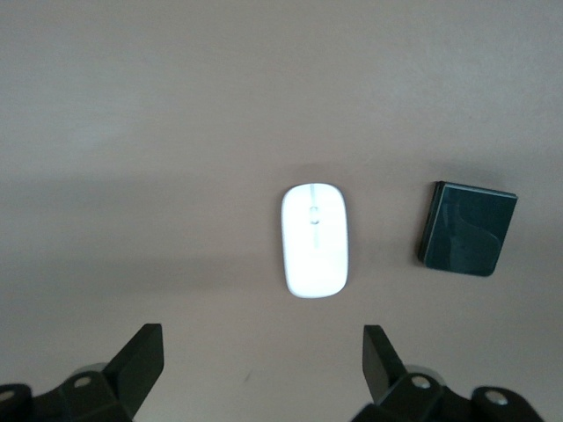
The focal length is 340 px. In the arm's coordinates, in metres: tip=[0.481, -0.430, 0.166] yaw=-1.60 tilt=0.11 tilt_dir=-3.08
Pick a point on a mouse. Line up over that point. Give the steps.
Mouse: at (315, 239)
Going straight down, the gripper lands at: (271, 243)
Error right in the picture ≈ 0.041 m
Error up in the picture ≈ 0.009 m
Picture right, in the arm's axes = (cos(yaw), sin(yaw)) = (cos(-1.60), sin(-1.60)) = (-0.029, -1.000)
Picture up, in the arm's axes = (-sin(yaw), cos(yaw)) = (1.000, -0.029)
Move = error right × picture right + error up × picture up = 0.041 × (-0.029, -1.000) + 0.009 × (1.000, -0.029) = (0.008, -0.041) m
Goal = tip + move = (0.481, -0.430) + (0.008, -0.041) = (0.489, -0.471) m
Length of the move = √(0.008² + (-0.041)²) = 0.042 m
Already lined up (within 0.02 m)? 0.042 ≥ 0.02, so no
